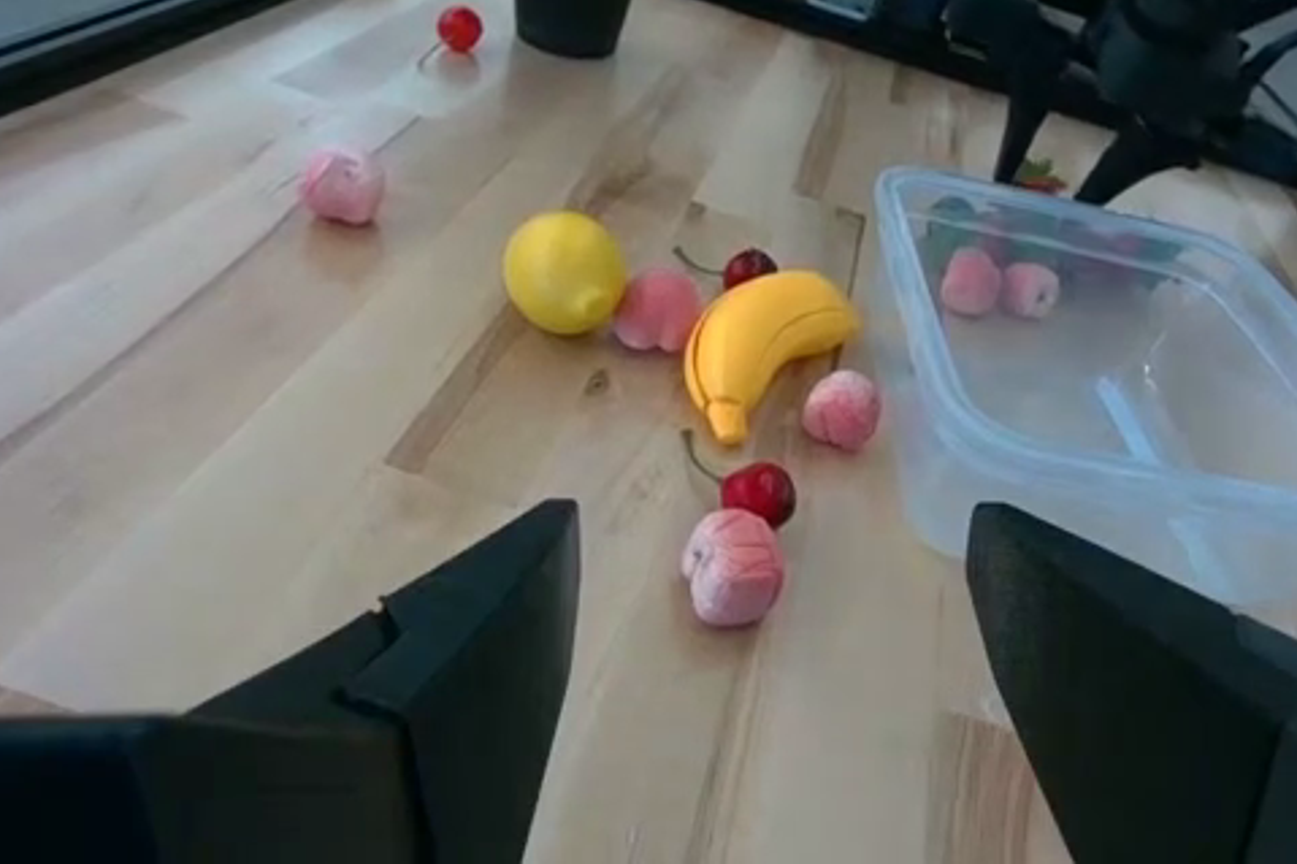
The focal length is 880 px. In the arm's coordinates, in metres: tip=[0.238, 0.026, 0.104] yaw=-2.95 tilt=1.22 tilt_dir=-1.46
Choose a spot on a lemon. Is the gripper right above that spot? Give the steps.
Lemon: at (561, 274)
Going straight down, the gripper lands: below the picture
Offset right in the picture ≈ -0.043 m
Offset up in the picture ≈ 0.249 m
Picture right, in the arm's axes = (cos(yaw), sin(yaw)) = (cos(-2.95), sin(-2.95)) = (-0.982, -0.190)
Picture up, in the arm's axes = (-sin(yaw), cos(yaw)) = (0.190, -0.982)
Move = offset right × picture right + offset up × picture up = -0.043 × (-0.982, -0.190) + 0.249 × (0.190, -0.982) = (0.090, -0.236) m
Goal = tip + move = (0.238, 0.026) + (0.090, -0.236) = (0.328, -0.210) m
Length of the move = √(0.090² + (-0.236)²) = 0.253 m
Lined up (within 0.02 m)? 0.253 ≥ 0.02, so no
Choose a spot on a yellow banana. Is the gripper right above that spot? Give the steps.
Yellow banana: at (762, 342)
Going straight down, the gripper lands: below the picture
Offset right in the picture ≈ 0.047 m
Offset up in the picture ≈ 0.233 m
Picture right, in the arm's axes = (cos(yaw), sin(yaw)) = (cos(-2.95), sin(-2.95)) = (-0.982, -0.190)
Picture up, in the arm's axes = (-sin(yaw), cos(yaw)) = (0.190, -0.982)
Move = offset right × picture right + offset up × picture up = 0.047 × (-0.982, -0.190) + 0.233 × (0.190, -0.982) = (-0.002, -0.238) m
Goal = tip + move = (0.238, 0.026) + (-0.002, -0.238) = (0.236, -0.212) m
Length of the move = √((-0.002)² + (-0.238)²) = 0.238 m
Lined up (within 0.02 m)? 0.238 ≥ 0.02, so no
